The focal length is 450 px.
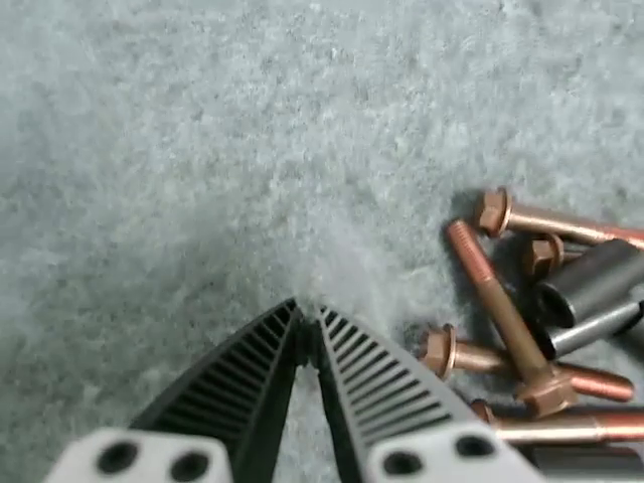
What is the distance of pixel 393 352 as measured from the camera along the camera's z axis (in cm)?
10.4

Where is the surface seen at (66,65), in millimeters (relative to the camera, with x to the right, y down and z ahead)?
(-122, -85, 218)

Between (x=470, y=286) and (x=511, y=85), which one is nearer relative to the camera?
(x=470, y=286)

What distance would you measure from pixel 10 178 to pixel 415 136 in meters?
0.179

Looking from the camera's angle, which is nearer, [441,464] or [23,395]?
[441,464]

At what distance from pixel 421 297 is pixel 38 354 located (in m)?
0.149

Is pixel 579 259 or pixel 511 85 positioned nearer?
pixel 579 259

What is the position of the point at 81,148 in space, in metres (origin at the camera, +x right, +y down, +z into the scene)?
(-0.107, -0.042, 0.203)

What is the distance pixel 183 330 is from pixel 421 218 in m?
0.104

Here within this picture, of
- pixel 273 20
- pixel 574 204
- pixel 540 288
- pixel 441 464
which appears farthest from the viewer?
pixel 273 20

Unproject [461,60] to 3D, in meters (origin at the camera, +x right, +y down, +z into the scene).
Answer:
(0.065, -0.084, 0.211)

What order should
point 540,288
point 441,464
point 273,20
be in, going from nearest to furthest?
point 441,464, point 540,288, point 273,20

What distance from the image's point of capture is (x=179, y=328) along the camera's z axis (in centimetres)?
17.6

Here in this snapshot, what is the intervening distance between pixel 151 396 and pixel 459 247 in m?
0.129

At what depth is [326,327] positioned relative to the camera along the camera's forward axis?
0.387 ft

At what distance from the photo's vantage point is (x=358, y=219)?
0.616 ft

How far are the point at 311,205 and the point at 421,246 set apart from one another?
0.048 m

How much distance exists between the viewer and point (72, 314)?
0.179 m

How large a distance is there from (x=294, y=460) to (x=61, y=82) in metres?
0.198

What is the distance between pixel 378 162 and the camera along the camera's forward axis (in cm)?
19.6

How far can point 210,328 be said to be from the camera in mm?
175

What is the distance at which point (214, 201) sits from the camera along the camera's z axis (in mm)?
192

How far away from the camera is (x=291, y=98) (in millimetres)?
208
